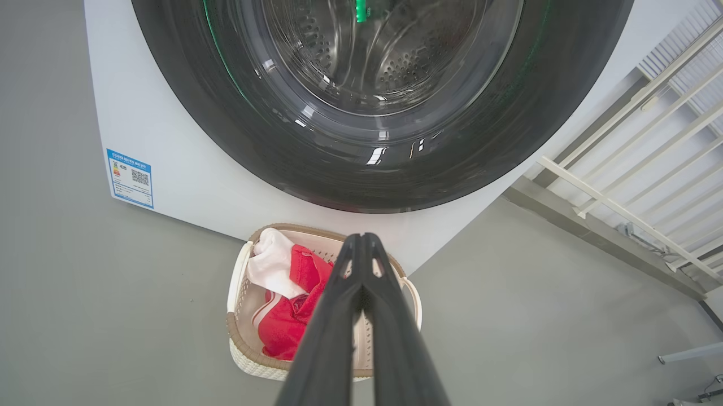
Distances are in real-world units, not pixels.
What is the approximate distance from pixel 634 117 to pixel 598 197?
45.2 cm

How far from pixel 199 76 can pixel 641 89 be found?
1696 millimetres

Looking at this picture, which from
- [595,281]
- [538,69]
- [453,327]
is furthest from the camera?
[595,281]

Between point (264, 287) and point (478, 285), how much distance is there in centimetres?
68.8

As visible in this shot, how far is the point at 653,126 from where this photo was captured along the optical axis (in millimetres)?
1211

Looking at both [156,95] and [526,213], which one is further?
[526,213]

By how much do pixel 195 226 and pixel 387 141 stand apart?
17.03 inches

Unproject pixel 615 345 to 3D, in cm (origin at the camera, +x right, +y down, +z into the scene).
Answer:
(97.7, 49.7, 103.0)

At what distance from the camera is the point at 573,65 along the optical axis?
284 millimetres

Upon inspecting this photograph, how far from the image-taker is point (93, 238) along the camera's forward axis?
1.519 ft

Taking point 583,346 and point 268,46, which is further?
point 583,346

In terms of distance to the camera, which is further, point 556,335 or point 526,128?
point 556,335

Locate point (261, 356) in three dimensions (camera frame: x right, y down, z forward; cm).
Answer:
(-12.7, 17.3, 33.9)

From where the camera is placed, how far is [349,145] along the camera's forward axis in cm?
40.1

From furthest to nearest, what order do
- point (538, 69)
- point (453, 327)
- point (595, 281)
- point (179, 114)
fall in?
point (595, 281) → point (453, 327) → point (179, 114) → point (538, 69)

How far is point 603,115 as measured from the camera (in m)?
1.281

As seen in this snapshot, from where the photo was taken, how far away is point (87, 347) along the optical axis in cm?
36.9

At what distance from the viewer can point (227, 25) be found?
0.993 ft

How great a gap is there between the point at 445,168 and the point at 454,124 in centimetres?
5.9

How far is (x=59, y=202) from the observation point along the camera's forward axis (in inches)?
18.59

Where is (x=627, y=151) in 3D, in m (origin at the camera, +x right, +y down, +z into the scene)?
(1.317, -0.332, 1.326)

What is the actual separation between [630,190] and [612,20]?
5.618 feet

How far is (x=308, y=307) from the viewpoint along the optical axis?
16.96 inches
